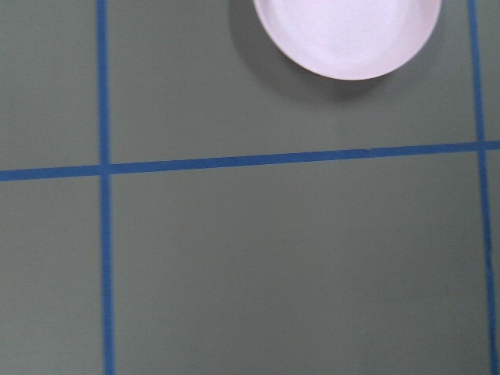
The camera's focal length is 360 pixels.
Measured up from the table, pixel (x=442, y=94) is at 0.0 centimetres.
